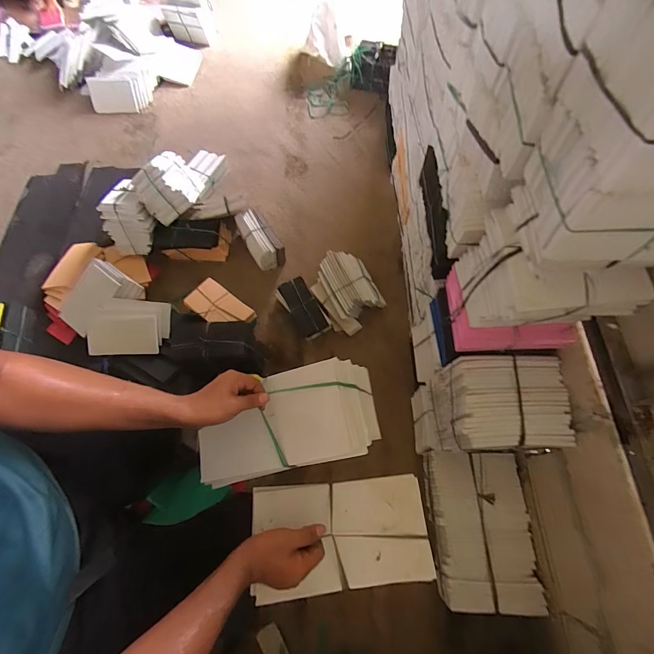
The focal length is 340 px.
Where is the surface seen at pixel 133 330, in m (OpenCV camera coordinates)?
(-0.799, 0.016, 1.421)

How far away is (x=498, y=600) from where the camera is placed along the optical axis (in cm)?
101.6

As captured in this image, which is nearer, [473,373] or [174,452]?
[473,373]

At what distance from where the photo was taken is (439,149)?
114.0 cm

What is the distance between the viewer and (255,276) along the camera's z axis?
1.624 meters

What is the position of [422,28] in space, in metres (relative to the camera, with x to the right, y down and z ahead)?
(0.350, -1.089, 1.256)

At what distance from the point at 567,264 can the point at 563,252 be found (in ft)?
0.415

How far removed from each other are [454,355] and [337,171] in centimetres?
133.5

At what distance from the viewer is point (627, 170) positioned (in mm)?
454

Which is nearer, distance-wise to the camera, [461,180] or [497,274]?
[497,274]

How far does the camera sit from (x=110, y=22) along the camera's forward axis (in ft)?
6.081

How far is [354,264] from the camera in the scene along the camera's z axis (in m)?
1.551

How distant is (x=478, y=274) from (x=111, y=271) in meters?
1.396

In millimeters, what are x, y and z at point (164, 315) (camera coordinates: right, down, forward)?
(-677, -49, 1433)

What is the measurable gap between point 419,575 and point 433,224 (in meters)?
0.976

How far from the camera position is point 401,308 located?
1623 millimetres

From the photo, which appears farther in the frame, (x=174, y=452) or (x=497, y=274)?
(x=174, y=452)

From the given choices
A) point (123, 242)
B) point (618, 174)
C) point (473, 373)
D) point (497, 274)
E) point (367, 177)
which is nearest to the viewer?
point (618, 174)

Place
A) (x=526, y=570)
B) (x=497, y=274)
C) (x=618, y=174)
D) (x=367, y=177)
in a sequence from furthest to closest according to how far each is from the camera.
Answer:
(x=367, y=177)
(x=526, y=570)
(x=497, y=274)
(x=618, y=174)

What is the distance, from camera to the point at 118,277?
1420mm

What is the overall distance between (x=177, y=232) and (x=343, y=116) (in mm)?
1204

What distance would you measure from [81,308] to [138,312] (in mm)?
247

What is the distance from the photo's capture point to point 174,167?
4.833ft
